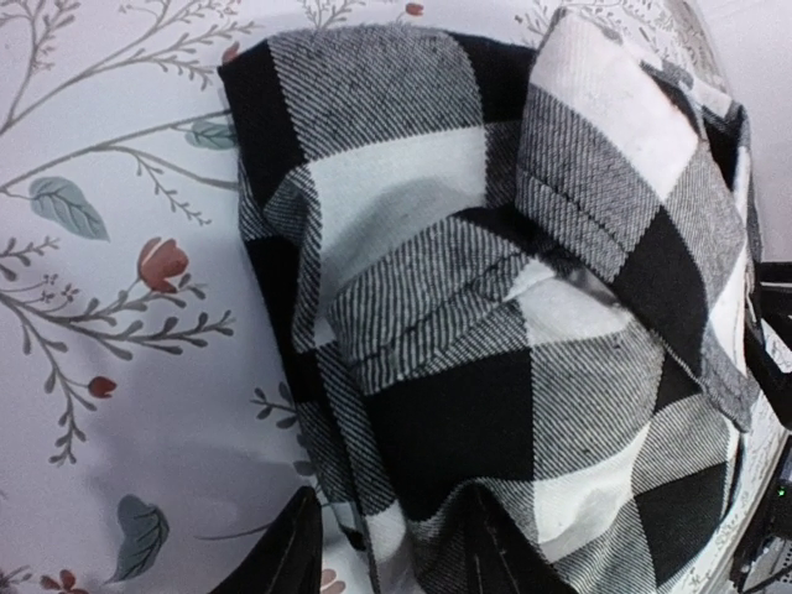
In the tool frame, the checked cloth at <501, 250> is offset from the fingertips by 2 cm to the right, 6 cm up and 0 cm forward.
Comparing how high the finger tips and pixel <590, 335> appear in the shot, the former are lower.
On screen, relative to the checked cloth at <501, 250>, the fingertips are lower.
